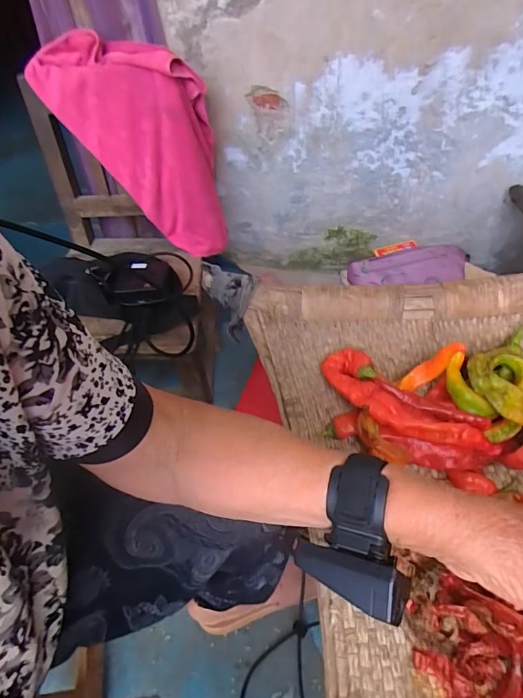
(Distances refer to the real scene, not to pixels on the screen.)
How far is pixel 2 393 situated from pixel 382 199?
899mm

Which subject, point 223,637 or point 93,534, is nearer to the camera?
point 93,534

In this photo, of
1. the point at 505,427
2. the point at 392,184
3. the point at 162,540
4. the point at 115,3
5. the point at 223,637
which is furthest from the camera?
the point at 392,184

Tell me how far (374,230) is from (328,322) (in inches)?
23.46

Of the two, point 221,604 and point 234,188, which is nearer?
point 221,604

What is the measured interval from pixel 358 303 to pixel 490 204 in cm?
66.1

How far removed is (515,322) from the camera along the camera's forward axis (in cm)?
46.0

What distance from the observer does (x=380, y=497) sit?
256 millimetres

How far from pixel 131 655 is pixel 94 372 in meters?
0.601

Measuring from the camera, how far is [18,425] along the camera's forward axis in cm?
22.4

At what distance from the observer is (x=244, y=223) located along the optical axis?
3.213 ft

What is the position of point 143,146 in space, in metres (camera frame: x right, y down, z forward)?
(-0.204, -0.349, 0.733)

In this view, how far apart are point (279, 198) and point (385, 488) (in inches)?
31.73

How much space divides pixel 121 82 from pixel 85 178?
187 mm

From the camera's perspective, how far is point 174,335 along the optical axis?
2.172 ft

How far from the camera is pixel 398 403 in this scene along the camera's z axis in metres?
0.406

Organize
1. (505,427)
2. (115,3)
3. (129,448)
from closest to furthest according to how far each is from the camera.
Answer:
(129,448) → (505,427) → (115,3)

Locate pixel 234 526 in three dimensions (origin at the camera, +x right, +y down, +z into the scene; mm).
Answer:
(-22, 142, 338)

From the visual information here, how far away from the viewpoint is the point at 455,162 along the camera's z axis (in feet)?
2.827

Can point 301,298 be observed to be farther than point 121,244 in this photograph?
No

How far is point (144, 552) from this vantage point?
1.201 ft

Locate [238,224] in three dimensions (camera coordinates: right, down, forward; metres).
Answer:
(-0.053, -0.288, 0.983)

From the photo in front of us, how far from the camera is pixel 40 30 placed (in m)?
0.747
